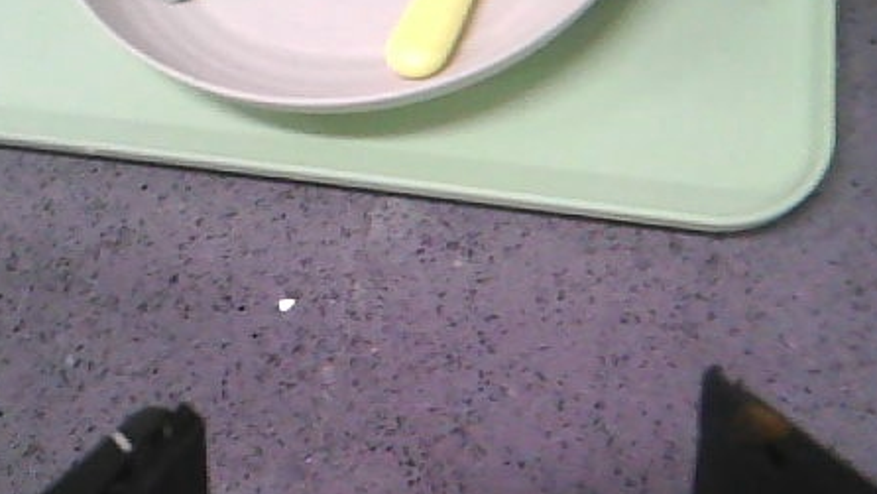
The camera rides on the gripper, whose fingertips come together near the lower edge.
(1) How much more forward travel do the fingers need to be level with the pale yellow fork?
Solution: Still 0.230 metres.
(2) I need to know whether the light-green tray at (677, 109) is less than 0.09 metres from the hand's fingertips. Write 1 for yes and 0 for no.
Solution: 0
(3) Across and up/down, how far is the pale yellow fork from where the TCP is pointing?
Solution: Translate 0.005 metres to the left and 0.008 metres up.
